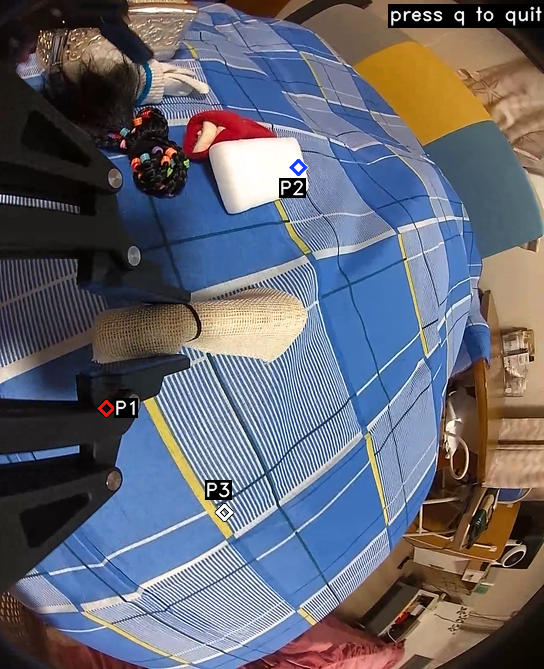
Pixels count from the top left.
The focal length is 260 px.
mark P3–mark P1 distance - 5in
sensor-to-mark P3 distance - 6in
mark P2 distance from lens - 8in
